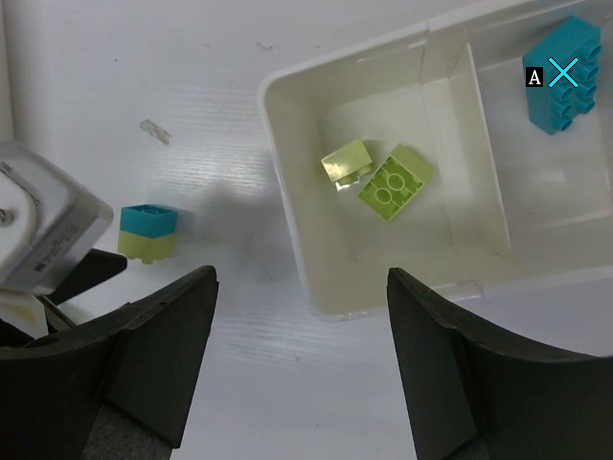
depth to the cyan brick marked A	19.7 cm.
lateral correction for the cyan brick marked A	Right.
